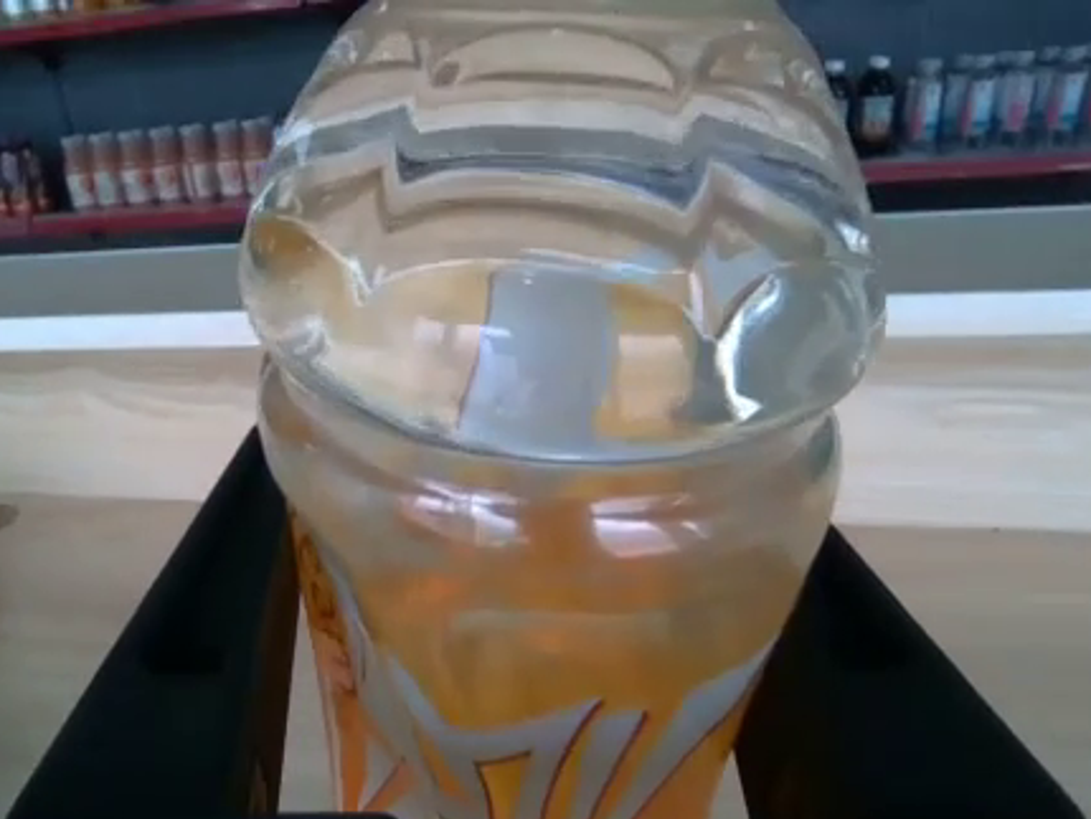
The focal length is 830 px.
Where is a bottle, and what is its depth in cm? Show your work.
Position in the image: (876, 87)
Edges: (874, 153), (879, 57)
Apparent span = √((879 - 874)² + (153 - 57)²) = 96 px
True span ≈ 16.5 cm
Depth = focal length × true span / apparent span = 830 × 16.5 / 96 = 142.7 cm
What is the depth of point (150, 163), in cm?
181.6
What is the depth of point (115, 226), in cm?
184.9
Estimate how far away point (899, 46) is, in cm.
148.5
